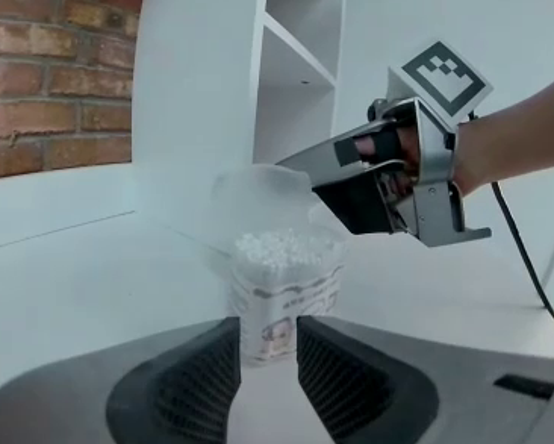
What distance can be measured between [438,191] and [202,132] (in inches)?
9.14

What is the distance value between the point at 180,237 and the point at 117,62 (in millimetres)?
341

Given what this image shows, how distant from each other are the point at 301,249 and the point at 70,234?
0.316 meters

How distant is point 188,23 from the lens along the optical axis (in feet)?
0.664

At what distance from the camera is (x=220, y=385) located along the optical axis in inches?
3.62

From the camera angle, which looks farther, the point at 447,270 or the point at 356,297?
the point at 447,270

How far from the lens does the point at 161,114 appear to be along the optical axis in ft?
0.853

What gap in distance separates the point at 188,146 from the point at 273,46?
0.160 metres

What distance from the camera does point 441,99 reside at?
5.09 inches

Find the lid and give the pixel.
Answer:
(258, 188)

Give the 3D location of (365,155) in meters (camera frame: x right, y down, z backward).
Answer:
(0.067, -0.050, -0.163)

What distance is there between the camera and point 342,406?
77 millimetres

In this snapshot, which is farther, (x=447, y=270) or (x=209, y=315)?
(x=447, y=270)

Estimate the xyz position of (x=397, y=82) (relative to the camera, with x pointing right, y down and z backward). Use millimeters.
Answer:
(93, -105, -146)

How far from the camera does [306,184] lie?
0.184 meters

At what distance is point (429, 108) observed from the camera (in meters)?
0.132

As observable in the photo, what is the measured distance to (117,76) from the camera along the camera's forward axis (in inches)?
12.31

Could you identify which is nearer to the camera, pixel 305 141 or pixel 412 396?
pixel 412 396
